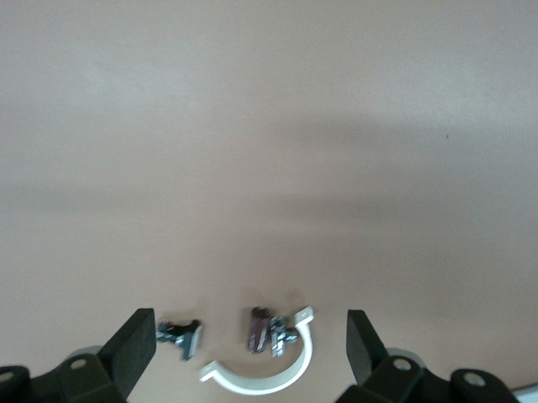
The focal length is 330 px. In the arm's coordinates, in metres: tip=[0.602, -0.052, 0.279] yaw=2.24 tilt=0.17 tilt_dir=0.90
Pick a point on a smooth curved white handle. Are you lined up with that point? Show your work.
Smooth curved white handle: at (244, 385)
Where the gripper would land: (255, 200)
Offset right in the picture ≈ -0.027 m
Offset up in the picture ≈ -0.296 m
Picture right, in the arm's axes = (cos(yaw), sin(yaw)) = (cos(2.24), sin(2.24)) = (-0.620, 0.784)
Picture up, in the arm's axes = (-sin(yaw), cos(yaw)) = (-0.784, -0.620)
Move = offset right · picture right + offset up · picture up = -0.027 · (-0.620, 0.784) + (-0.296) · (-0.784, -0.620) = (0.249, 0.162) m
Goal = tip + move = (0.602, -0.052) + (0.249, 0.162) = (0.851, 0.110) m
Length of the move = √(0.249² + 0.162²) = 0.297 m
Lined up (within 0.02 m)? 0.297 ≥ 0.02, so no
